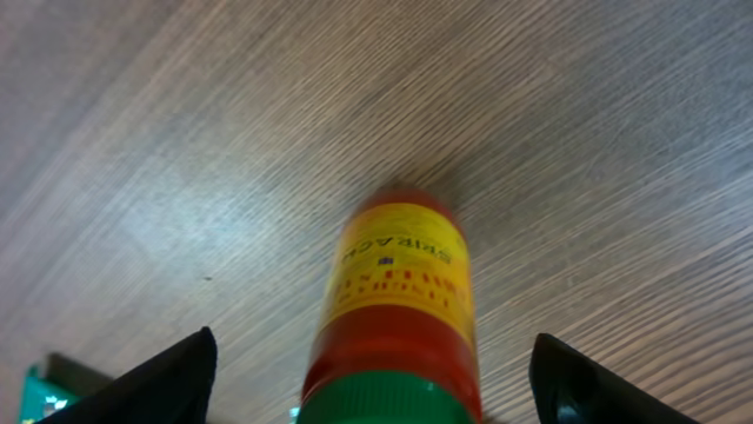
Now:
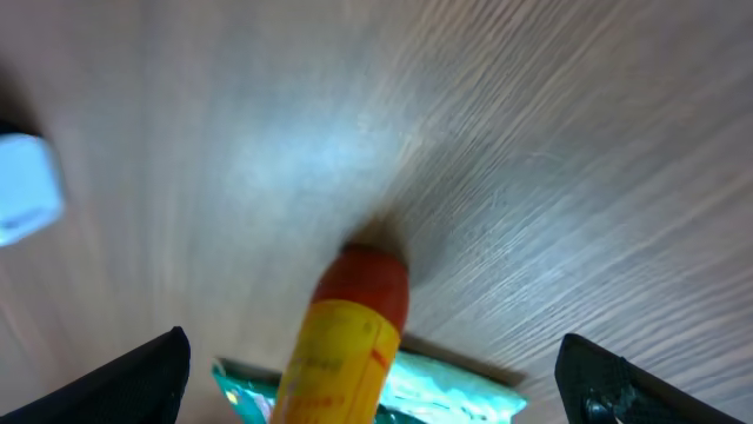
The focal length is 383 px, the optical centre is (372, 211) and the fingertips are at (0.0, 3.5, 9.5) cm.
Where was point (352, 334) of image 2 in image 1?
[450, 240]
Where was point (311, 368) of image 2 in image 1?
[411, 248]
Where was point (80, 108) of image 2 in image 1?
out of view
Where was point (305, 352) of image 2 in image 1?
[392, 235]
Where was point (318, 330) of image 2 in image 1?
[403, 222]
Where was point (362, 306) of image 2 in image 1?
[447, 223]
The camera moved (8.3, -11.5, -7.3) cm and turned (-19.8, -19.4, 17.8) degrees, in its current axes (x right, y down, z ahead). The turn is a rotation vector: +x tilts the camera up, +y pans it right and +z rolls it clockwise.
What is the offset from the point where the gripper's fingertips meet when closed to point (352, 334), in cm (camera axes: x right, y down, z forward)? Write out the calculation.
Match in image 1: (450, 240)
Lens distortion: small
Without the rotation = (450, 240) rotated by (19.8, 19.4, -17.8) degrees = (592, 46)
Parallax in y = 46 - 334 = -288 px
Pixels from centre = 46 - 211 = -165 px
Depth = (focal length * move down - pixels from centre * move ahead) / parallax = (383 * (-11.5) - (-165) * (-7.3)) / (-288) = (-4404.5 - 1204.5) / (-288) = -5609 / (-288) = 19.5 cm
Right of the camera = (x - centre x) * depth / focal length = (352 - 372) * 19.5 / 383 = -1.0 cm
Down from the camera = (y - centre y) * depth / focal length = (334 - 211) * 19.5 / 383 = 6.3 cm
Offset = (right, down, depth) - fingertips = (-1.0, 6.3, 19.5) - (0.0, 3.5, 9.5) = (-1.0, 2.8, 10.0) cm
If I closed now, would that point be between the fingertips? no
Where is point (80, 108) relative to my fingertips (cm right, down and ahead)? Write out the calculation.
Match in image 1: out of view, so can't triangulate
Estimated depth ~ 24.0 cm
Right of the camera ~ -18.6 cm
Down from the camera ~ -6.5 cm
Offset = (right, down, depth) - fingertips = (-18.6, -6.5, 24.0) - (0.0, 3.5, 9.5) = (-18.6, -10.0, 14.5) cm
If I closed now, would that point be between the fingertips? no
